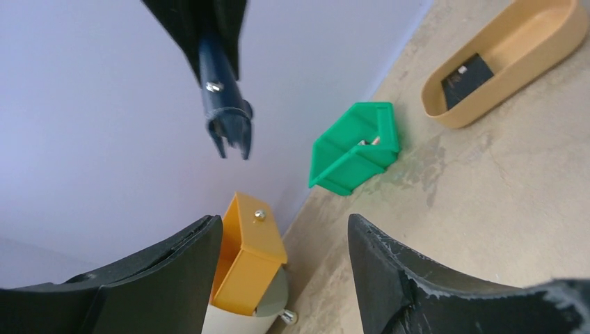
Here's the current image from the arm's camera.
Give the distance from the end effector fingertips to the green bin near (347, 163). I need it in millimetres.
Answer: 378 mm
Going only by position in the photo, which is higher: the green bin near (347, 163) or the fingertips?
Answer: the green bin near (347, 163)
